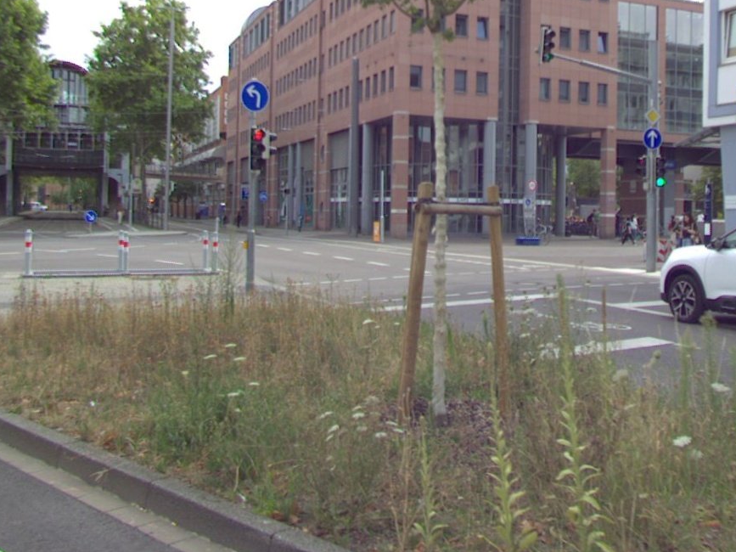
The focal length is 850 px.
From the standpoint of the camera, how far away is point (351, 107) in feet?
179

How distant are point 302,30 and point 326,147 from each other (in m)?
12.6

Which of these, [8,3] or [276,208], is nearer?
[8,3]

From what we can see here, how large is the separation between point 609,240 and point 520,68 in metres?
11.8

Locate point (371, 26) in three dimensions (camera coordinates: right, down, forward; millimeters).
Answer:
(245, -14961, 51306)

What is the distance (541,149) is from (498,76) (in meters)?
6.21

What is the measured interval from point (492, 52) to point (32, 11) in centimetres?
2847

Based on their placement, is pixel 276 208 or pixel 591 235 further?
pixel 276 208

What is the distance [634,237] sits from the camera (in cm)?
4517

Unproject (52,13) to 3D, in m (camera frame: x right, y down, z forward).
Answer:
(-19.96, -16.29, 54.52)

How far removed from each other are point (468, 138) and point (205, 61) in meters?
26.7

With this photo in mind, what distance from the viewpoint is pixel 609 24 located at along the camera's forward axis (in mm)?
50581

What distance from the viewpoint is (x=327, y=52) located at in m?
60.8

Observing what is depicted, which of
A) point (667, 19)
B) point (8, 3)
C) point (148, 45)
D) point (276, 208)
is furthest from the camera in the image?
point (276, 208)

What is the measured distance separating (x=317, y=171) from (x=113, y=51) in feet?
57.4

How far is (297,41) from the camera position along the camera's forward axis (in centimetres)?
6840

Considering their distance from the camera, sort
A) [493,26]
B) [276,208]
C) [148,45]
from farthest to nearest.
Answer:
[276,208]
[148,45]
[493,26]

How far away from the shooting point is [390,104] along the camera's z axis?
4784 centimetres

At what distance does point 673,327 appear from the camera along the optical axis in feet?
37.4

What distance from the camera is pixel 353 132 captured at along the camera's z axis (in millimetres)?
48441

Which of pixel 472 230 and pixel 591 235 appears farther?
pixel 591 235

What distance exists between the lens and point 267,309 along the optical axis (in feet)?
31.1

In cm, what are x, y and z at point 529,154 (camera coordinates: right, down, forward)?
(968, -701, 4953)
